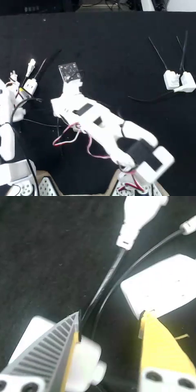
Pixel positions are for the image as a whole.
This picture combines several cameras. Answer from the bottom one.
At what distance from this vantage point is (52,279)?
0.392 feet

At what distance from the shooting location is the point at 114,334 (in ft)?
0.434

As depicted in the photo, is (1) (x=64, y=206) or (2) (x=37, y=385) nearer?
(2) (x=37, y=385)

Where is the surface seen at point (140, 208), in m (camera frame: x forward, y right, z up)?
(0.116, 0.027, 0.053)

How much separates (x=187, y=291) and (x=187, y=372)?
0.169ft

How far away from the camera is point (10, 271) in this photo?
0.116 metres

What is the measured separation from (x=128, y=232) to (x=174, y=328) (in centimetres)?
7.6

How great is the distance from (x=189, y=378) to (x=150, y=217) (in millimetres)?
93

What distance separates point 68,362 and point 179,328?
0.280 feet

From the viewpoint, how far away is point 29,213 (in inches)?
4.32

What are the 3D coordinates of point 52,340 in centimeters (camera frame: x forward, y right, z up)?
(10.2, -2.5, -2.5)

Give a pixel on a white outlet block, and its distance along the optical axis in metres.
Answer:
[164, 285], 0.107 metres

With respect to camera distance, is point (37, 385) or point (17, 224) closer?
point (37, 385)

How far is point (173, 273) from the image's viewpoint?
10.9cm

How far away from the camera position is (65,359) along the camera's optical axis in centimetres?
9.6

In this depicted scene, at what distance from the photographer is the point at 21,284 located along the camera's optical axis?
4.65 inches

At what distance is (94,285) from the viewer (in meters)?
0.124

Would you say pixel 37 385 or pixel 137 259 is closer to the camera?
pixel 37 385
